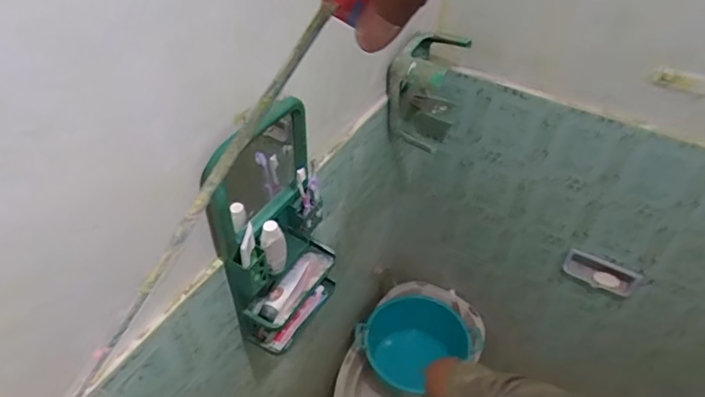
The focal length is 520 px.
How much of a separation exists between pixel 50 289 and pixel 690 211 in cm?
151.3

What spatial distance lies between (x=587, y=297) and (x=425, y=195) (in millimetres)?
664

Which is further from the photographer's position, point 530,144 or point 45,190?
point 530,144

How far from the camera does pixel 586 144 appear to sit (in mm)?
1445

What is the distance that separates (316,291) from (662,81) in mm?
971

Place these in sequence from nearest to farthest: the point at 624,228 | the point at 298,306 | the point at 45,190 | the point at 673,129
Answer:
the point at 45,190 → the point at 298,306 → the point at 673,129 → the point at 624,228

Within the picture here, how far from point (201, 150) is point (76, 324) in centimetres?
28.7

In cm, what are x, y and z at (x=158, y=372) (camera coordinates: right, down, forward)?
(-35.8, 32.2, 95.4)

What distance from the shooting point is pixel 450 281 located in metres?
2.075

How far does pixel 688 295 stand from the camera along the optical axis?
158.6 cm

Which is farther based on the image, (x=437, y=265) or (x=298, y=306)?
(x=437, y=265)

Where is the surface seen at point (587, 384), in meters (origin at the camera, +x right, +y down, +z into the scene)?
(0.907, 0.718, 1.992)

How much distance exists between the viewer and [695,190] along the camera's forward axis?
1372 millimetres

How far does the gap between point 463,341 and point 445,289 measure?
257mm

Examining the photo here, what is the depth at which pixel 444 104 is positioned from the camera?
1583mm

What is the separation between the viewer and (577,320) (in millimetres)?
1871

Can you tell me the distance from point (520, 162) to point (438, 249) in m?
0.497

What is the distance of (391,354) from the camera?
2.139 m

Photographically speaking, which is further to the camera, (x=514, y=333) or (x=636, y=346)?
(x=514, y=333)

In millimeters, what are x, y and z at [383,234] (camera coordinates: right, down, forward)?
(114, 130, 1881)

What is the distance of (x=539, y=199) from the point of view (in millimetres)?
1650

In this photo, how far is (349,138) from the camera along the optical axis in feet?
4.255

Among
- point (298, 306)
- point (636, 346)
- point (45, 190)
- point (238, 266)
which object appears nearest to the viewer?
point (45, 190)
